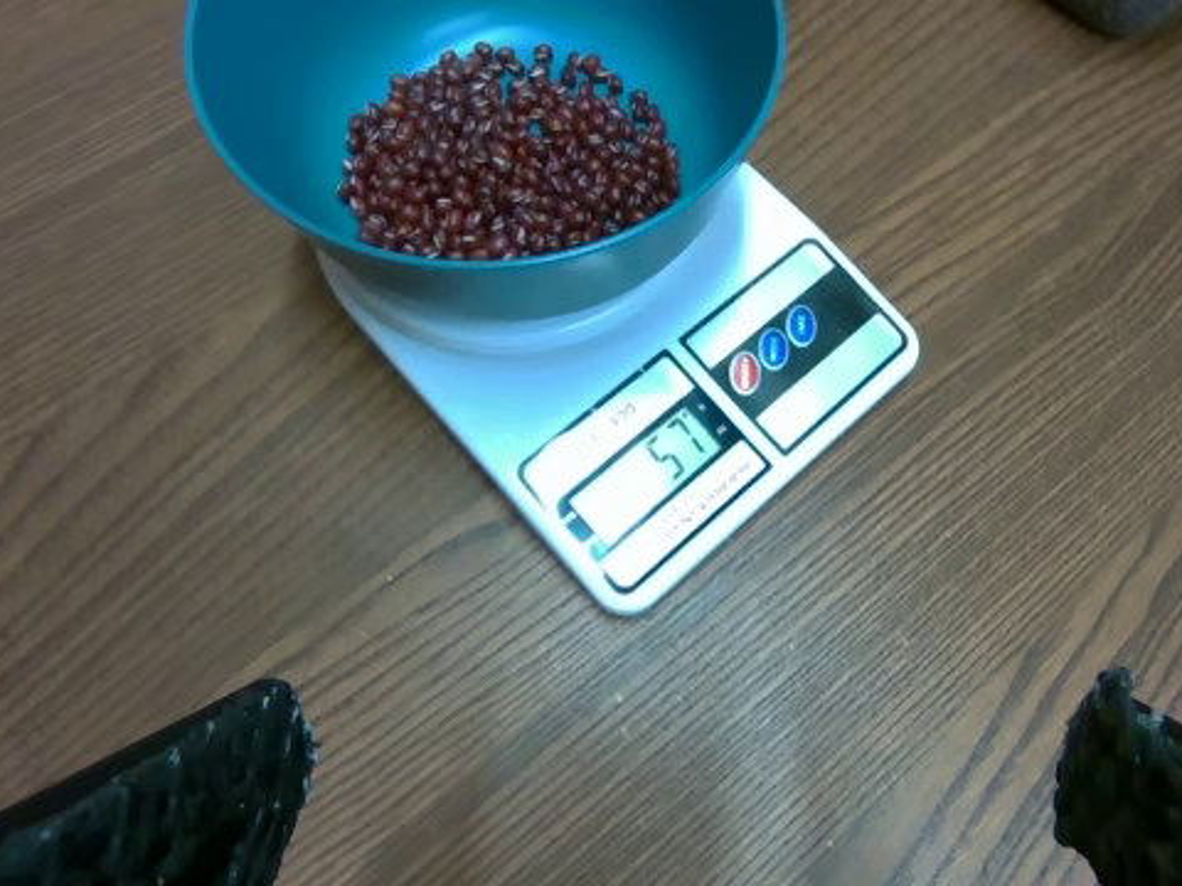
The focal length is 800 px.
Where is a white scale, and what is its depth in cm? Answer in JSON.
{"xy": [639, 409], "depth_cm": 27.4}
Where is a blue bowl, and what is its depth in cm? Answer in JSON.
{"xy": [294, 60], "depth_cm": 25.7}
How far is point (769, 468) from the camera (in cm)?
27.5
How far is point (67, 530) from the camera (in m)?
0.267
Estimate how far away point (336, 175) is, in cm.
26.8
